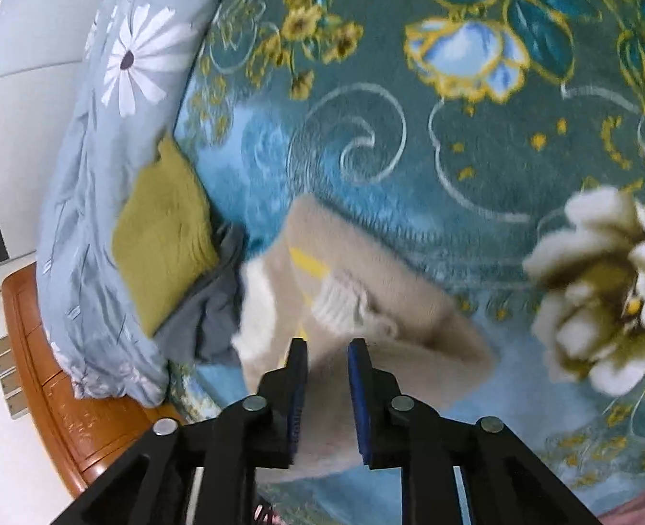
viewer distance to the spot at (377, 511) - 29 cm
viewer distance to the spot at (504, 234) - 16 cm
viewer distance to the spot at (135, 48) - 28 cm
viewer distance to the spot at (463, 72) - 14 cm
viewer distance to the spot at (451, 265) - 19 cm
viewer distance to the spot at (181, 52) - 29 cm
